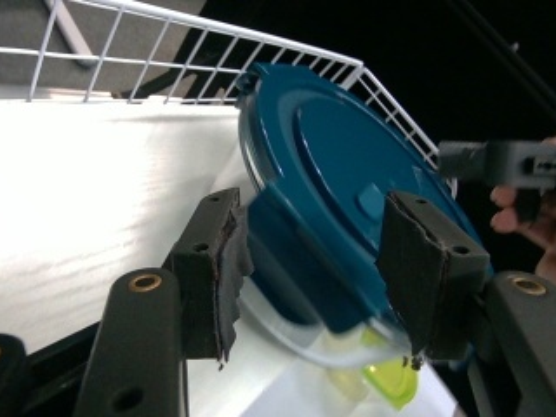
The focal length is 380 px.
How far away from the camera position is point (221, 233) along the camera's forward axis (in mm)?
84

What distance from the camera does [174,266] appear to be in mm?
74

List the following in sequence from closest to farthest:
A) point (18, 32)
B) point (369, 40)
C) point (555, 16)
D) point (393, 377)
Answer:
point (393, 377) → point (555, 16) → point (369, 40) → point (18, 32)

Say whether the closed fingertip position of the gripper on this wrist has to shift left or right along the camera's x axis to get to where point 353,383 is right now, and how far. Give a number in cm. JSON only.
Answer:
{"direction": "right", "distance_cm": 7.9}

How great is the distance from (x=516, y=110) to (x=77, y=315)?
118.7 cm

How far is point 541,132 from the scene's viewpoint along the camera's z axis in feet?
3.29

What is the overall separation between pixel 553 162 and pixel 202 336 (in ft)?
0.68

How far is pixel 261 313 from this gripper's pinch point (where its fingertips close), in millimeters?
74

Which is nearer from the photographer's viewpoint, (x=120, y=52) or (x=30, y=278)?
(x=30, y=278)

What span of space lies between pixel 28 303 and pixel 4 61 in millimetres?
1462

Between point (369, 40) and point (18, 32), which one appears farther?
point (18, 32)

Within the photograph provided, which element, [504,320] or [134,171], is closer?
[504,320]

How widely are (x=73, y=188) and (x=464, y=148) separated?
22.1 cm

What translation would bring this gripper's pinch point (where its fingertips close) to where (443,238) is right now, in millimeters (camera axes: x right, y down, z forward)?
(25, -1, -34)

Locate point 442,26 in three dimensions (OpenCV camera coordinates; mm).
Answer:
(473, -523, 1078)

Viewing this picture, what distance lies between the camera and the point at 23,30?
1.36 m

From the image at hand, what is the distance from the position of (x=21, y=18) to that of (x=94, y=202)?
1.67 m

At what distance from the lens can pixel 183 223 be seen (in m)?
0.18

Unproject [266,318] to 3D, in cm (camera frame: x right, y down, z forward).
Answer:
(-0.5, 5.1, 17.3)

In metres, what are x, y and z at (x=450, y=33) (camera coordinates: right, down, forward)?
(0.493, -0.499, 1.069)

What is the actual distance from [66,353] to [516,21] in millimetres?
1277

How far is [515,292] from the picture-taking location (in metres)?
0.07

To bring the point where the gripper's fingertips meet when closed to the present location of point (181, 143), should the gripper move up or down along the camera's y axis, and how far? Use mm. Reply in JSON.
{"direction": "up", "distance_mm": 44}

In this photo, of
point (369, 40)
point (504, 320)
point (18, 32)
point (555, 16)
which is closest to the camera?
point (504, 320)

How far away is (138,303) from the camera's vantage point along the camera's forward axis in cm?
6.2

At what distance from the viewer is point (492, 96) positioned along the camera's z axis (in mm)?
1044

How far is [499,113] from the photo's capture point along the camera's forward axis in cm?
104.3
